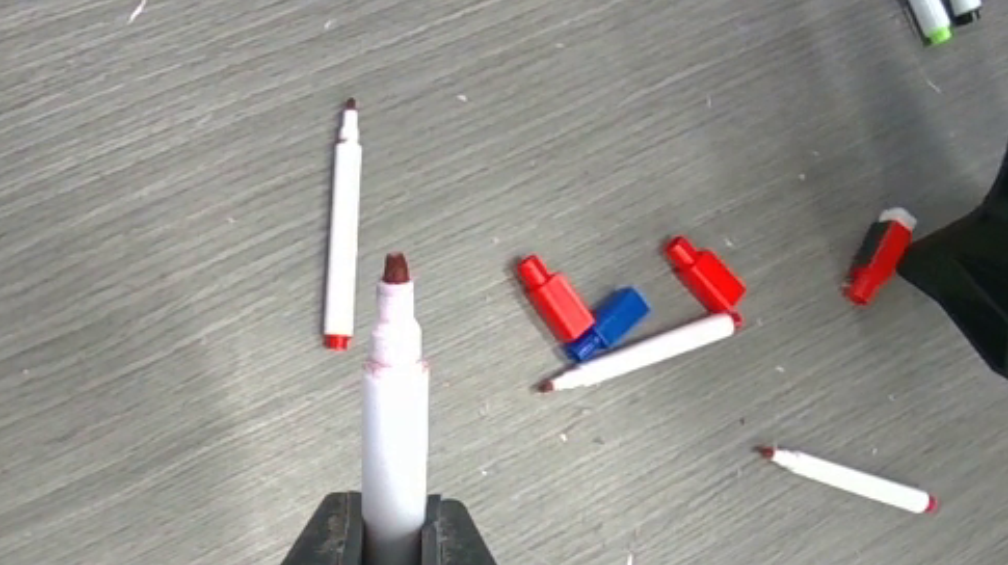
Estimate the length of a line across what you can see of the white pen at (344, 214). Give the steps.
Physical size ≈ 8.7 cm
Edge pixels: (335, 350), (353, 101)
Size in pixels = √((353 - 335)² + (350 - 101)²) = 250 px
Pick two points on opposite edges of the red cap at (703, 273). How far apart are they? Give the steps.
Physical size ≈ 3.6 cm
Edge pixels: (671, 240), (737, 307)
Size in pixels = √((737 - 671)² + (307 - 240)²) = 94 px
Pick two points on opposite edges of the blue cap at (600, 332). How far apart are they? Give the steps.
Physical size ≈ 3.4 cm
Edge pixels: (574, 359), (638, 295)
Size in pixels = √((638 - 574)² + (359 - 295)²) = 91 px
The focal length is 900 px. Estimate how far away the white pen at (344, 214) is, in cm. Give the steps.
Depth = focal length · physical size / size in pixels = 900 · 8.7 / 250 = 31.3 cm
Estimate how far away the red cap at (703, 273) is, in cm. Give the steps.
Depth = focal length · physical size / size in pixels = 900 · 3.6 / 94 = 34.5 cm
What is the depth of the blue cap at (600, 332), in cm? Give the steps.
Depth = focal length · physical size / size in pixels = 900 · 3.4 / 91 = 33.6 cm
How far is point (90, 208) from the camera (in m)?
0.295
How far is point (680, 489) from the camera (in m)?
0.355
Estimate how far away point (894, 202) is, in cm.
37.5
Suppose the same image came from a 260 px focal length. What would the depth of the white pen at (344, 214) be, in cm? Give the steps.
Depth = focal length · physical size / size in pixels = 260 · 8.7 / 250 = 9.0 cm
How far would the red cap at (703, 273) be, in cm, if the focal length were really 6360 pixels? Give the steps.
Depth = focal length · physical size / size in pixels = 6360 · 3.6 / 94 = 243.6 cm
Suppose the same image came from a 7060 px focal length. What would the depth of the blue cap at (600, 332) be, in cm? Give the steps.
Depth = focal length · physical size / size in pixels = 7060 · 3.4 / 91 = 263.8 cm
